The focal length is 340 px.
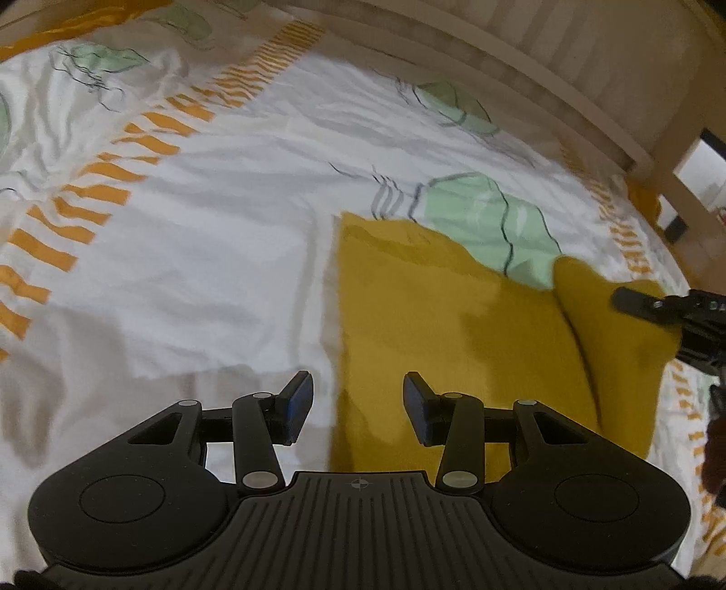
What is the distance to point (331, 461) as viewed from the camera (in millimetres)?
178

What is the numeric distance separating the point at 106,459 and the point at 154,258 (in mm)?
195

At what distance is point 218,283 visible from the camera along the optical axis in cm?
22.1

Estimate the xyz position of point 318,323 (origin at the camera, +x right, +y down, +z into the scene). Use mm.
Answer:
(-28, 13, 232)

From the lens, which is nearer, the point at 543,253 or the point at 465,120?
the point at 543,253

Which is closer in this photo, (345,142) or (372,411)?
(372,411)

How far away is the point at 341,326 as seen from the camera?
0.231 m

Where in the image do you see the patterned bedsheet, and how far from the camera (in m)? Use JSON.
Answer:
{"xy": [218, 236], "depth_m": 0.244}

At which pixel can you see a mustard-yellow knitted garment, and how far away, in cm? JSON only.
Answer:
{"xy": [435, 318], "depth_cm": 26.3}

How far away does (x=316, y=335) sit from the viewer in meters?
0.226

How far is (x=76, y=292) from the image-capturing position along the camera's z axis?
6.84 inches

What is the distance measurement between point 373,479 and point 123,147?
0.387 m

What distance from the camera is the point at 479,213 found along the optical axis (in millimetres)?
403

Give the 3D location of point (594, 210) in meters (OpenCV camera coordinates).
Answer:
(0.550, -0.221, 0.629)

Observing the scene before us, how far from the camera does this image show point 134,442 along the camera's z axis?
69mm

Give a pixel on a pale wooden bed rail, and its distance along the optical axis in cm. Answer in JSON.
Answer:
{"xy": [521, 81], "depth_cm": 86.7}

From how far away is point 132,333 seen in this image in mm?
177

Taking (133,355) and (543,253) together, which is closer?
(133,355)

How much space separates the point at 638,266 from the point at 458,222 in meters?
0.522

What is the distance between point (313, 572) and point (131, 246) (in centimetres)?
25.4
